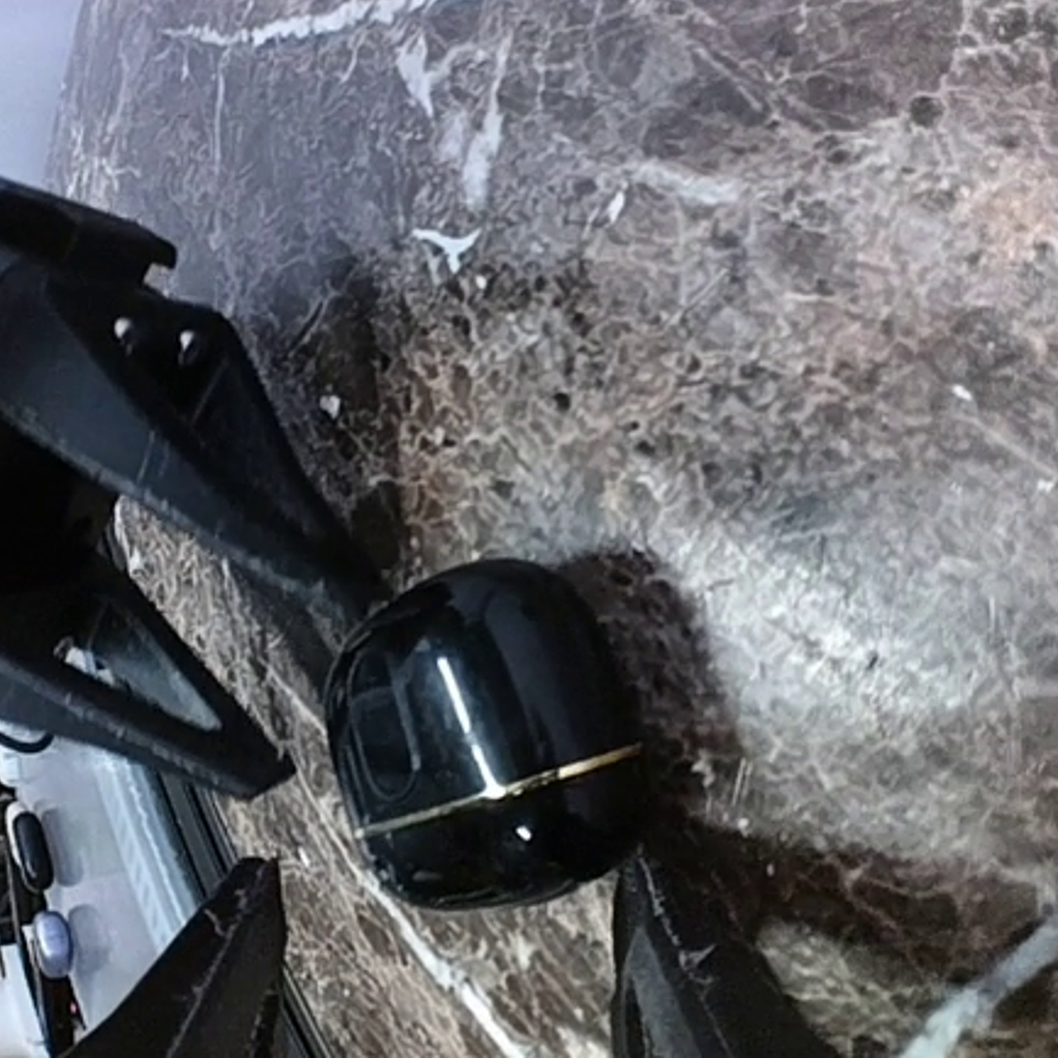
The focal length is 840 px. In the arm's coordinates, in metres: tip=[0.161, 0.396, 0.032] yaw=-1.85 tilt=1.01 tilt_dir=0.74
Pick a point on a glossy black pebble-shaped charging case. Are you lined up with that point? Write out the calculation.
Glossy black pebble-shaped charging case: at (482, 722)
Where the gripper would land, going straight down: (457, 896)
Error right in the picture ≈ 0.003 m
Error up in the picture ≈ 0.024 m
Picture right, in the arm's axes = (cos(yaw), sin(yaw)) = (cos(-1.85), sin(-1.85)) = (-0.276, -0.961)
Picture up, in the arm's axes = (-sin(yaw), cos(yaw)) = (0.961, -0.276)
Move = error right × picture right + error up × picture up = 0.003 × (-0.276, -0.961) + 0.024 × (0.961, -0.276) = (0.022, -0.010) m
Goal = tip + move = (0.161, 0.396) + (0.022, -0.010) = (0.183, 0.386) m
Distance to move = √(0.022² + (-0.010)²) = 0.024 m
Lined up (within 0.02 m)? 0.024 ≥ 0.02, so no
